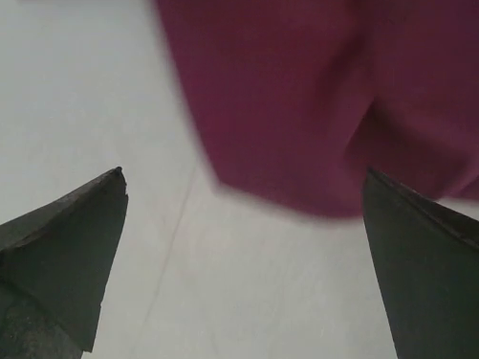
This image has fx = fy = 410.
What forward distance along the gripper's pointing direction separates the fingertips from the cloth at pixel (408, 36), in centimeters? About 5.7 centimeters along the axis.
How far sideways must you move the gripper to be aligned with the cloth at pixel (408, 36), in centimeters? Roughly 6.9 centimeters to the right for the cloth at pixel (408, 36).
